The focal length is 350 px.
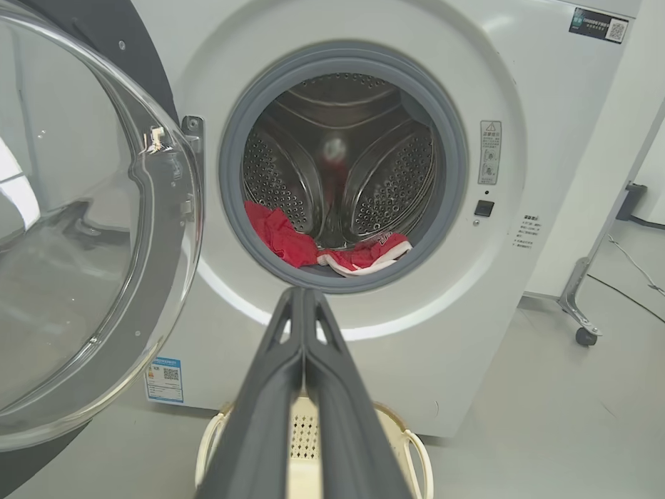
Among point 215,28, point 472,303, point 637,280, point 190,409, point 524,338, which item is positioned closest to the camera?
point 215,28

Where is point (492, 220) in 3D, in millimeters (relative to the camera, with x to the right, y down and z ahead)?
(216, -38, 484)

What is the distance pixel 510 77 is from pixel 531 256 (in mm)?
234

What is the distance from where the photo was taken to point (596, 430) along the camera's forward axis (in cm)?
75.4

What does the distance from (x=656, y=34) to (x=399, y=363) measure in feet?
3.381

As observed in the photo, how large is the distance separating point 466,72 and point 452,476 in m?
0.632

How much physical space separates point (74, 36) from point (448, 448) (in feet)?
2.588

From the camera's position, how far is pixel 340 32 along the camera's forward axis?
0.387 metres

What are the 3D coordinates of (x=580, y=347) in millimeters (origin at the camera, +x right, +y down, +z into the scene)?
(736, 291, 1047)

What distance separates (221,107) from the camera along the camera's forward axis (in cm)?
42.3

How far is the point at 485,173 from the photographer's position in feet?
1.508

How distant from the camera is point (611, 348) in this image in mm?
1068

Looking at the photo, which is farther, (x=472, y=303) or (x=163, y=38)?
(x=472, y=303)

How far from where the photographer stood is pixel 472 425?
0.716 metres

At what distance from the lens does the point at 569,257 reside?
1.123 meters

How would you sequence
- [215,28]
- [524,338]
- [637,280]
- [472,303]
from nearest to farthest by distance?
[215,28], [472,303], [524,338], [637,280]

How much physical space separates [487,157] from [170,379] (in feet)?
1.954

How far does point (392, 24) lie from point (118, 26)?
0.873 ft

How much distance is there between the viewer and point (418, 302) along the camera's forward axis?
1.755ft

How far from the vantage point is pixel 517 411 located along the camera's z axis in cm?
77.2

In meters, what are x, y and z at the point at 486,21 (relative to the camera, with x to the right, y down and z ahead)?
(0.159, -0.234, 0.368)

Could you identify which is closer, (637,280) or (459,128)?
(459,128)
